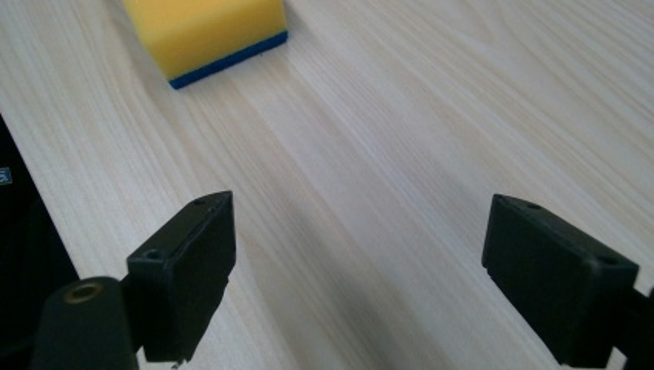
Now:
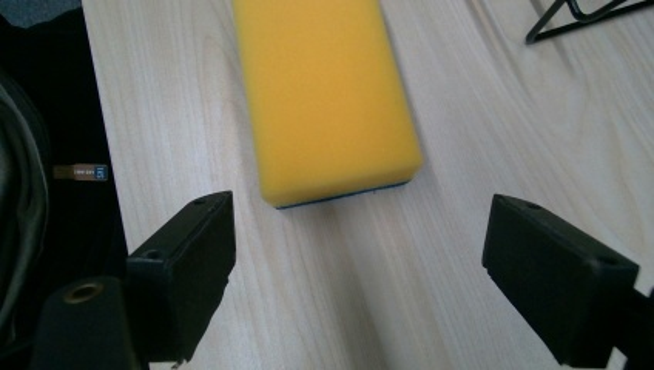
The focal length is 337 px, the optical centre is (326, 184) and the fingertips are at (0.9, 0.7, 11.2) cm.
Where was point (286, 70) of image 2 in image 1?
out of view
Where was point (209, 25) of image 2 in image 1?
out of view
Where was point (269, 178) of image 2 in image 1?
[145, 27]
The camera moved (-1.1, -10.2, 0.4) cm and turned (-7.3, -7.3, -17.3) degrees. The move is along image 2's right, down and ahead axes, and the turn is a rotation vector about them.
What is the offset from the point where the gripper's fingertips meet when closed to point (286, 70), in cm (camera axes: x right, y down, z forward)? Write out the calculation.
In image 1: out of view, so can't triangulate
Depth ≈ 15.1 cm
Right of the camera = (x - centre x) · depth / focal length = (286 - 326) · 15.1 / 337 = -1.8 cm
Down from the camera = (y - centre y) · depth / focal length = (70 - 184) · 15.1 / 337 = -5.1 cm
Offset = (right, down, depth) - fingertips = (-1.8, -5.1, 15.1) - (0.9, 0.7, 11.2) = (-2.7, -5.8, 3.9) cm
Would the fingertips close on that exact spot? no
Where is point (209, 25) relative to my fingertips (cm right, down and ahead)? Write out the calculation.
In image 1: out of view, so can't triangulate
Depth ≈ 19.8 cm
Right of the camera ≈ -7.0 cm
Down from the camera ≈ -9.5 cm
Offset = (right, down, depth) - fingertips = (-7.0, -9.5, 19.8) - (0.9, 0.7, 11.2) = (-7.9, -10.2, 8.6) cm
Would the fingertips close on that exact spot? no
